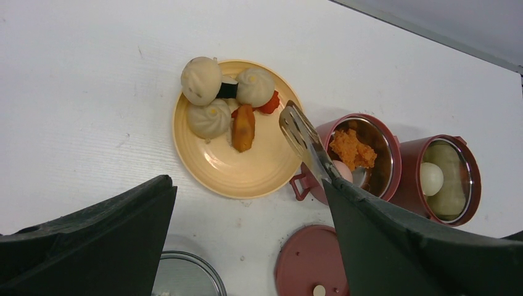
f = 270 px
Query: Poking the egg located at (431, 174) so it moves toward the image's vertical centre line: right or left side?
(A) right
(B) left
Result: (A)
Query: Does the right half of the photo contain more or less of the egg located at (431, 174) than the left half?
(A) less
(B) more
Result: (B)
